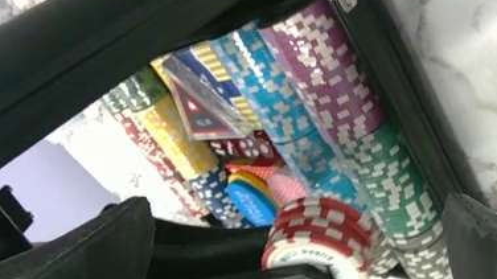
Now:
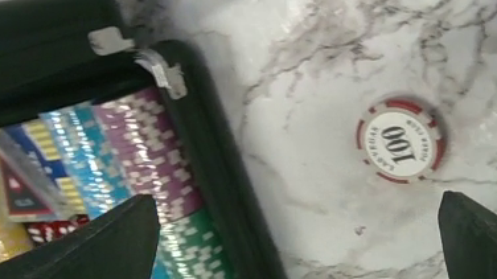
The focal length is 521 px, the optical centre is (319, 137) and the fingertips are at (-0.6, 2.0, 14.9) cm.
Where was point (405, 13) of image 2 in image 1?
out of view
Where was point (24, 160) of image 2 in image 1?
[197, 83]
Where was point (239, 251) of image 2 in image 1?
[428, 164]
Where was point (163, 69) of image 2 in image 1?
out of view
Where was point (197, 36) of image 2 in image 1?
out of view
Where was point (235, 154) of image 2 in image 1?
[414, 59]
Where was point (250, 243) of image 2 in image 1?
[438, 154]
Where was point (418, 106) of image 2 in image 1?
out of view
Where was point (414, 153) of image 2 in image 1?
out of view
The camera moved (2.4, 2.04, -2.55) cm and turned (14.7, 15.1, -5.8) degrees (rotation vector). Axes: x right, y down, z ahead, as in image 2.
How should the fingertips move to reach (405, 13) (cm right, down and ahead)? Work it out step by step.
In image 1: out of view, so can't triangulate
Estimated depth ~ 21.3 cm
Right of the camera = (x - centre x) * depth / focal length = (405 - 319) * 21.3 / 521 = 3.5 cm
Down from the camera = (y - centre y) * depth / focal length = (13 - 137) * 21.3 / 521 = -5.1 cm
From the fingertips = (right, down, depth) - fingertips = (3.5, -5.1, 21.3) - (-0.6, 2.0, 14.9) = (4.1, -7.1, 6.4) cm
Between the fingers? no
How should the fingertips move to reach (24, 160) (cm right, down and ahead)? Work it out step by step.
In image 1: (197, 83)
Lens distortion: small
Corrected for the turn = (197, 83) rotated by (-14.7, -15.1, 5.8) degrees = (37, 198)
Disparity in y = 198 - 160 = 38 px
Pixels from centre = 198 - 137 = 61 px
Depth = (focal length * move down - pixels from centre * move ahead) / disparity = (521 * 2.04 - 61 * (-2.55)) / 38 = (1062.84 - (-155.55)) / 38 = 1218.39 / 38 = 32.1 cm
Right of the camera ~ -18.4 cm
Down from the camera ~ 1.4 cm
From the fingertips = (right, down, depth) - fingertips = (-18.4, 1.4, 32.1) - (-0.6, 2.0, 14.9) = (-17.8, -0.6, 17.2) cm
Between the fingers? no
